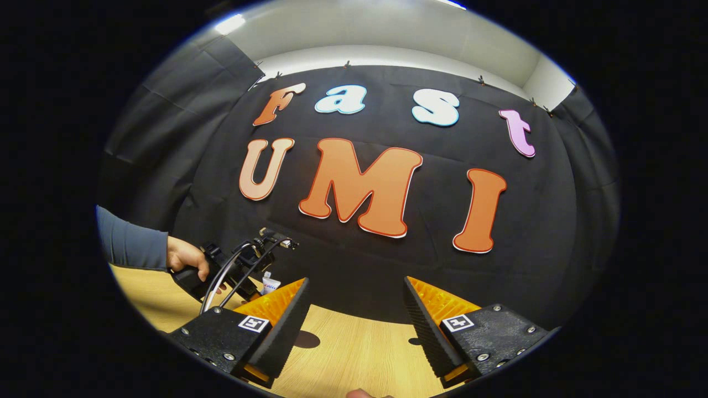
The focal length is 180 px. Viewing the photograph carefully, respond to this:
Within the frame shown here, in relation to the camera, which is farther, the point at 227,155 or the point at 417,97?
the point at 227,155

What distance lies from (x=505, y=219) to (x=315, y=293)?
0.719 metres

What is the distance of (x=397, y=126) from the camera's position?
1.774 feet

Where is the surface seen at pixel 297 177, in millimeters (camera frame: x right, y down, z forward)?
(-209, -112, 603)

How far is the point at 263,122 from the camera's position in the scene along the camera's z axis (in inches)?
28.17

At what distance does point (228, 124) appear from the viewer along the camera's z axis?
72.5 cm

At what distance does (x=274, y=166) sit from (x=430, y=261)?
2.240 ft

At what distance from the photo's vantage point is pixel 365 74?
0.621 meters

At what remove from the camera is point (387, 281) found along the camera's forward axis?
1.651 ft

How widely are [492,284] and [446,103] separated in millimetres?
770

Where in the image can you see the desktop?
(354, 348)

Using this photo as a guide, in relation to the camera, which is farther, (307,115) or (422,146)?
(307,115)

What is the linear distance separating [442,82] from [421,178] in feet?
1.818

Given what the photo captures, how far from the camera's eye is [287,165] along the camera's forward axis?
24.47 inches

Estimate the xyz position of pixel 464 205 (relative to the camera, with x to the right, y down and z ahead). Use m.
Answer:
(0.327, 0.004, 0.460)

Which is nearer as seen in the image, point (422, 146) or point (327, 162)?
point (422, 146)

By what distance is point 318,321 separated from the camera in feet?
1.496

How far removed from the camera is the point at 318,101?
648 millimetres
